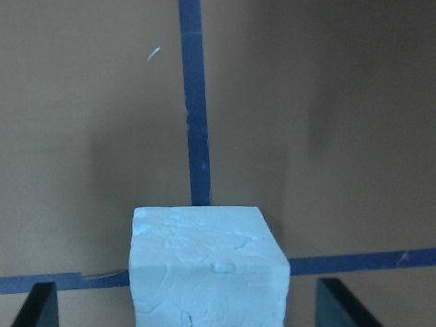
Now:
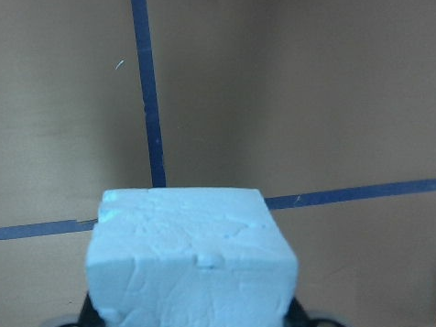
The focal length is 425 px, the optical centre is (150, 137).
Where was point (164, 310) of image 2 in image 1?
moved
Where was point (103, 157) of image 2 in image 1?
[123, 186]
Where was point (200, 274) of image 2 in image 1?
moved
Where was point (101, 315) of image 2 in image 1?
moved
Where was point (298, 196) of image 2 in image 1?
[399, 253]
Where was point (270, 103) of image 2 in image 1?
[371, 119]
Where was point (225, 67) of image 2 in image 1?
[309, 63]
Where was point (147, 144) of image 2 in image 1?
[188, 170]
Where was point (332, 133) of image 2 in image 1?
out of view
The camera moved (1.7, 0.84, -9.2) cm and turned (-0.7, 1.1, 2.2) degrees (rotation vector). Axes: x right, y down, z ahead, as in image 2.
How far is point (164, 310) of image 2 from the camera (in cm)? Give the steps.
In image 1: it moved, so can't triangulate
Depth ≈ 12.2 cm
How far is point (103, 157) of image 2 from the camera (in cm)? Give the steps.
In image 1: (123, 186)
Lens distortion: small
With the camera's turn undone = (123, 186) rotated by (0.7, -1.1, -2.2) degrees = (117, 182)
Shift in y = 182 − 157 = 25 px
Pixels from centre = 182 − 137 = 45 px
Depth = (focal length × move down − pixels from centre × move ahead) ÷ shift = (425 × 0.84 − 45 × (-9.2)) ÷ 25 = (357 − (-414)) ÷ 25 = 771 ÷ 25 = 30.8 cm
